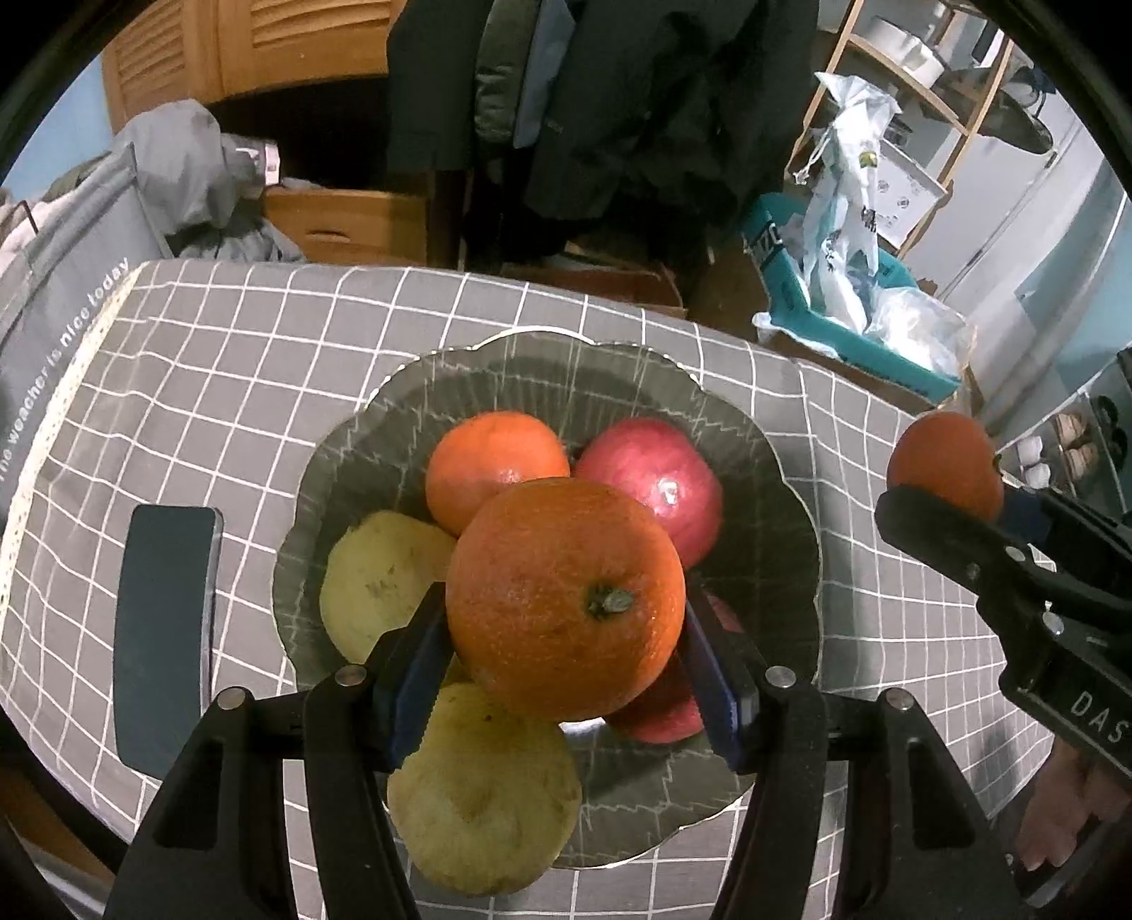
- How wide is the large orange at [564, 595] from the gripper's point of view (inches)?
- roughly 2.2 in
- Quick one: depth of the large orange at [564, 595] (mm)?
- roughly 85 mm
